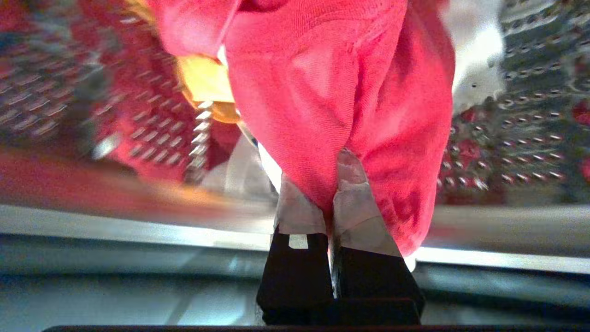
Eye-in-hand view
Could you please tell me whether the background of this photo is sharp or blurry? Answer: The background is blurry, with visible smearing across much of it.
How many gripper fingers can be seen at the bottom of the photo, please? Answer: Two fingers
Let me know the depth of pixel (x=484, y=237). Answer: 20.0 cm
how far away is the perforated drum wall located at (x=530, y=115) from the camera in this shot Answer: 21.5 cm
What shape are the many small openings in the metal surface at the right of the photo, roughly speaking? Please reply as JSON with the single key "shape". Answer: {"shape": "round"}
